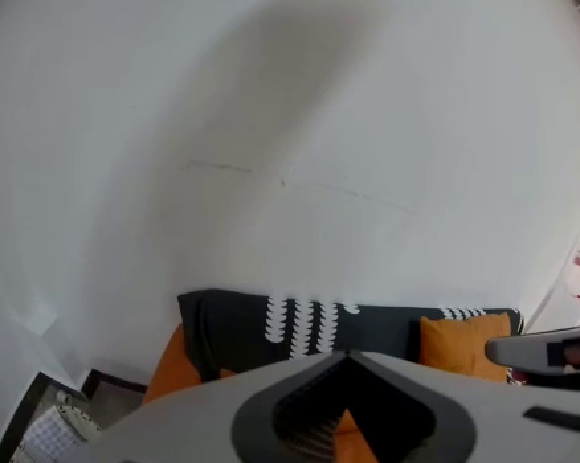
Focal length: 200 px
From this vantage point, how far off is point (184, 311), in centimeters? 41.6
Along the viewing direction, how far away is point (441, 176), in centimeters? 38.2
Work out how far point (223, 118) is from the camera's viewpoint. [centimeters] 35.2
Distance, point (376, 181) to point (184, 311), in centimeters? 50.0
Taking depth into account, what's the distance between point (282, 110) and point (355, 213), in centimeters? 24.8
